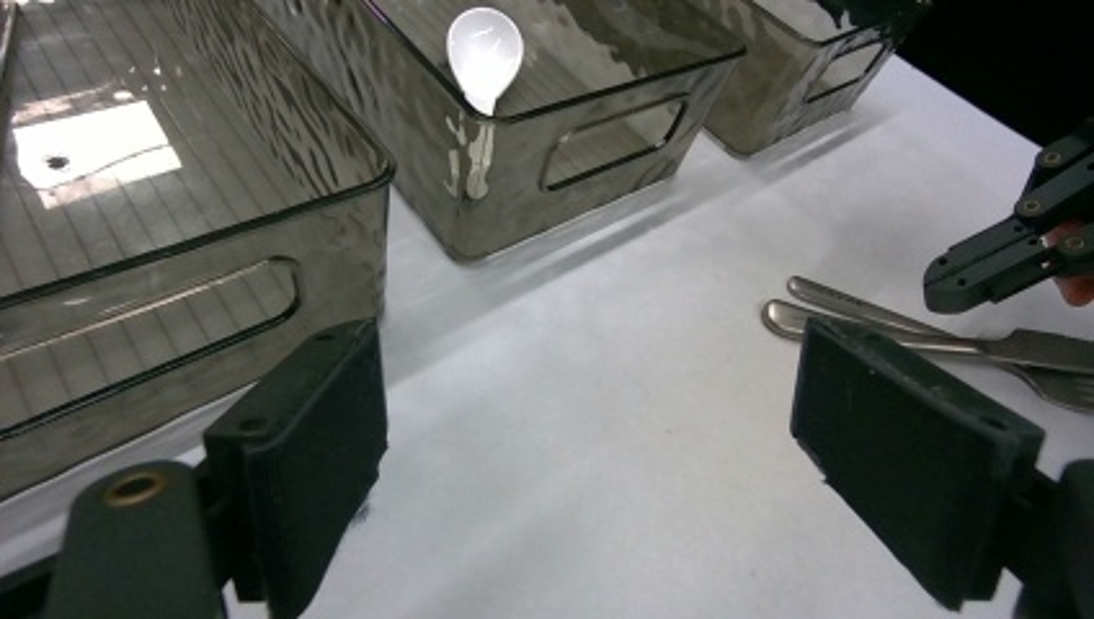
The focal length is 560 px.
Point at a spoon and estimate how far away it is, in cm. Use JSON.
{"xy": [483, 34], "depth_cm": 31.4}
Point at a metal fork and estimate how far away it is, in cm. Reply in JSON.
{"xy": [1064, 388], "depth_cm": 28.0}
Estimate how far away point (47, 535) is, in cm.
15.4
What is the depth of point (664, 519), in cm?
19.9
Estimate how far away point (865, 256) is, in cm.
31.4
